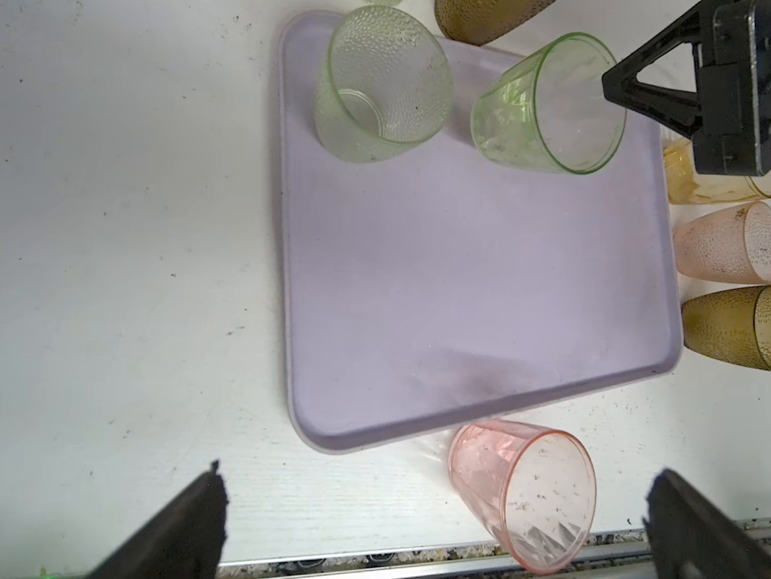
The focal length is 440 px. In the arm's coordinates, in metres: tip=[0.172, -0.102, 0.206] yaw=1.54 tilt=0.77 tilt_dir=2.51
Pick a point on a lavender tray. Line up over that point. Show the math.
Lavender tray: pixel (473, 281)
Spot straight below the gripper: (271, 378)
Gap right in the image ≈ 0.144 m
Gap up in the image ≈ 0.059 m
Image right, in the arm's axes = (cos(yaw), sin(yaw)) = (cos(1.54), sin(1.54)) = (0.031, 1.000)
Image up, in the arm's axes = (-sin(yaw), cos(yaw)) = (-1.000, 0.031)
Move = gap right * image right + gap up * image up = 0.144 * (0.031, 1.000) + 0.059 * (-1.000, 0.031) = (-0.055, 0.146) m
Target = tip + move = (0.172, -0.102) + (-0.055, 0.146) = (0.117, 0.044) m
Length of the move = sqrt((-0.055)^2 + 0.146^2) = 0.156 m
Lined up before the move (within 0.02 m)? 0.156 >= 0.02, so no
